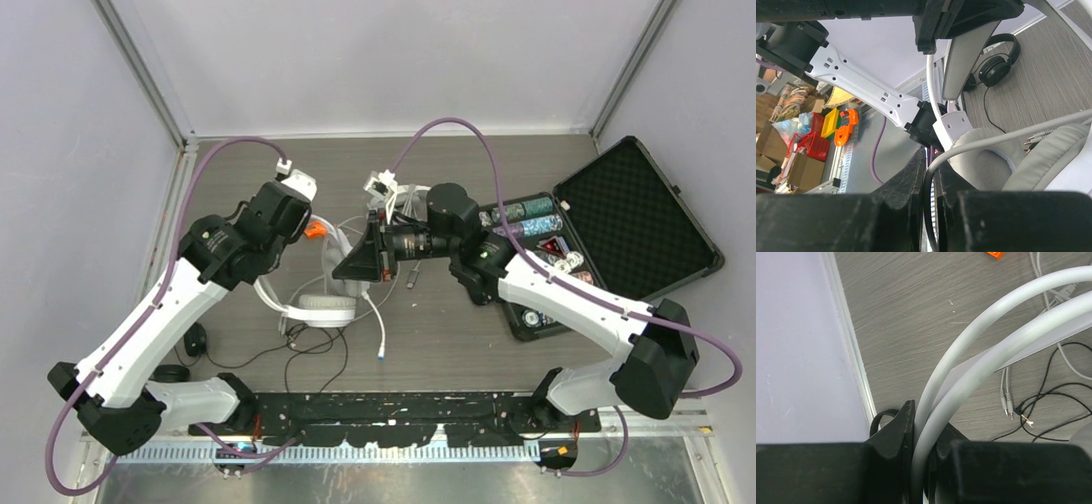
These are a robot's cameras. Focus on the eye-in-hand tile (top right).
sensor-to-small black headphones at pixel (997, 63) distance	0.5 m.
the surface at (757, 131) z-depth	3.0 m.
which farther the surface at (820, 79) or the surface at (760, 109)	The surface at (760, 109).
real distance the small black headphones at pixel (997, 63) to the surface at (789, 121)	3.0 m.
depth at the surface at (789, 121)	2.9 m.
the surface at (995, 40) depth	0.6 m.
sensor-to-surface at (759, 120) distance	3.1 m.
